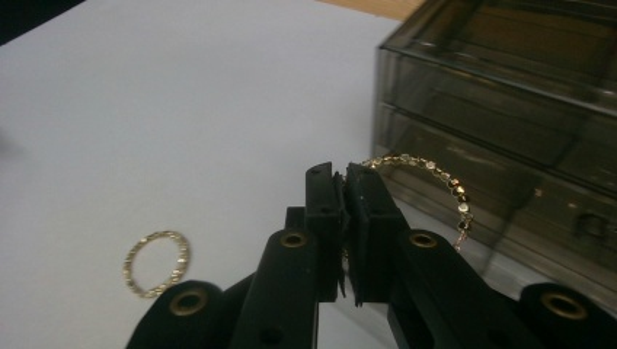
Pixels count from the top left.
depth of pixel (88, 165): 266 mm.
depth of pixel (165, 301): 55 mm.
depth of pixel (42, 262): 217 mm.
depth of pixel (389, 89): 153 mm.
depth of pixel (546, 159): 129 mm.
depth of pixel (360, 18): 340 mm.
